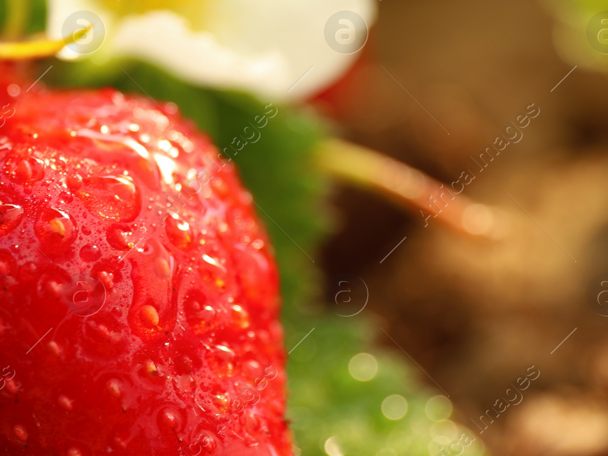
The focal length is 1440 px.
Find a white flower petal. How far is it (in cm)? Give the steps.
Pixel: (199, 55)
Edges: (117, 27), (287, 84)
Size in the image = sqrt((287 - 117)^2 + (84 - 27)^2) = 179 px
Real size: about 1.3 cm
Depth = focal length * real size / size in the image = 1440 * 1.3 / 179 = 10.5 cm
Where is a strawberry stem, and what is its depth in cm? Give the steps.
Pixel: (407, 188)
Edges: (319, 148), (501, 231)
Size in the image = sqrt((501 - 319)^2 + (231 - 148)^2) = 200 px
Real size: about 1.6 cm
Depth = focal length * real size / size in the image = 1440 * 1.6 / 200 = 11.5 cm
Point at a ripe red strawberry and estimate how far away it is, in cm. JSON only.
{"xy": [89, 317], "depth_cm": 8.4}
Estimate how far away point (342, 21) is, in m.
0.115
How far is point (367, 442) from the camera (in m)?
0.105
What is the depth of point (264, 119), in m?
0.114
